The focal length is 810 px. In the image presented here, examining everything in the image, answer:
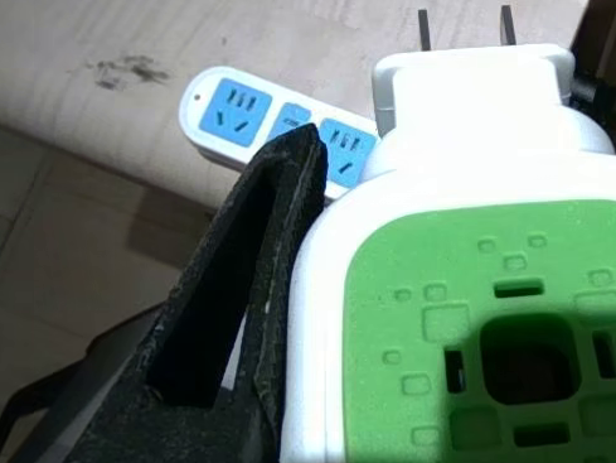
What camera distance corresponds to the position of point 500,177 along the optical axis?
0.094 meters

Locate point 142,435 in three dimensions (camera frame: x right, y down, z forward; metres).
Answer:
(-0.016, 0.021, 0.087)

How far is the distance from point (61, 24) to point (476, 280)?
1.748ft

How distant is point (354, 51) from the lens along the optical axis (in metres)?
0.520

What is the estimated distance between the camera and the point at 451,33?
1.666ft

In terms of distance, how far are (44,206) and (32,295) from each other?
14.5cm

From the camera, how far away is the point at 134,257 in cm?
136.0

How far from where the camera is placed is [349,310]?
0.091 meters

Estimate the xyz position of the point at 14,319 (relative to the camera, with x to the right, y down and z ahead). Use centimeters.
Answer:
(-46.1, 14.0, 139.4)

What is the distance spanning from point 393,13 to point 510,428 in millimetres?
465

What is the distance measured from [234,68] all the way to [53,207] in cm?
93.0

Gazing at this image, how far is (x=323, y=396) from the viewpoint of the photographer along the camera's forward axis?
86 millimetres

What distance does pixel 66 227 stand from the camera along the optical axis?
1387 millimetres

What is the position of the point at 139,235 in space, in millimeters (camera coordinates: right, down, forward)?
(-263, 6, 1361)

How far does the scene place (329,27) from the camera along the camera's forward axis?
529 millimetres

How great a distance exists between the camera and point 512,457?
81 millimetres
